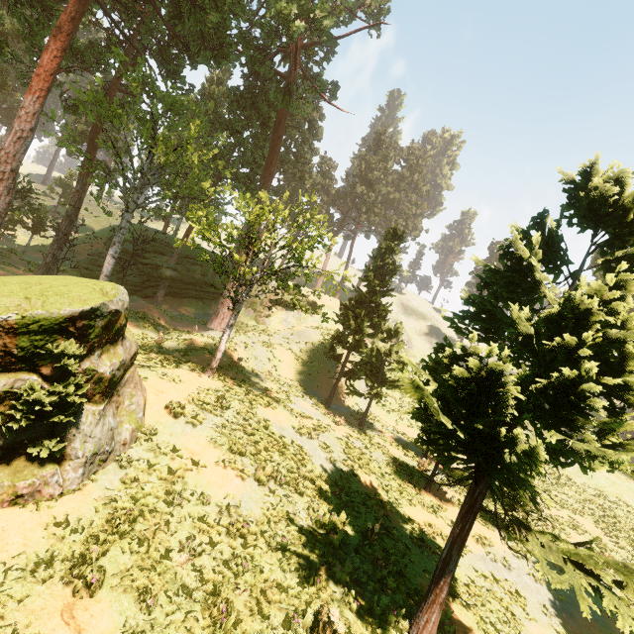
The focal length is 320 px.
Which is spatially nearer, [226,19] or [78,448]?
[78,448]

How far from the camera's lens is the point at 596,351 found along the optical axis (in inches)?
265

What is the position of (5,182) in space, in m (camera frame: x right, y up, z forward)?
(-16.82, 7.24, 17.11)

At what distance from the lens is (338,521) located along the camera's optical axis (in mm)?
11188

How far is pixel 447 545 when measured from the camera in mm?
8523

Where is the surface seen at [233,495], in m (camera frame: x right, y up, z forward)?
(-2.64, -5.65, 10.01)

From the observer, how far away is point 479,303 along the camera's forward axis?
429 inches

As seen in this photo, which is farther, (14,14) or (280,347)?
(280,347)

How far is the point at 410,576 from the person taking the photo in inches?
434

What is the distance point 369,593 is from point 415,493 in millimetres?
8525

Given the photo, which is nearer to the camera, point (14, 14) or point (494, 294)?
point (494, 294)

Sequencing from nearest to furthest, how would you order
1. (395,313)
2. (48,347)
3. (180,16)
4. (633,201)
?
(48,347)
(633,201)
(180,16)
(395,313)

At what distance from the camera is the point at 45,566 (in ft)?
20.4

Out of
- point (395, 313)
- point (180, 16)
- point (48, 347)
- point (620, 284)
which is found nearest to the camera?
point (620, 284)

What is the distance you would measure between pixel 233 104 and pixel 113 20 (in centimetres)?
1279

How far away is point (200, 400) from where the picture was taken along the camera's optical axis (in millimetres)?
13156

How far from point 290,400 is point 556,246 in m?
17.4

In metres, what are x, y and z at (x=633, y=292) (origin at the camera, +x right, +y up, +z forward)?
(6.52, 0.50, 6.53)

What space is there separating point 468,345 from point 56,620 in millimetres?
78910

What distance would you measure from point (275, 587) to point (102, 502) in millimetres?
4902

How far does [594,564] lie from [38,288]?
14.2m

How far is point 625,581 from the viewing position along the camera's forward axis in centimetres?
664

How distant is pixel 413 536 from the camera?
13367 mm
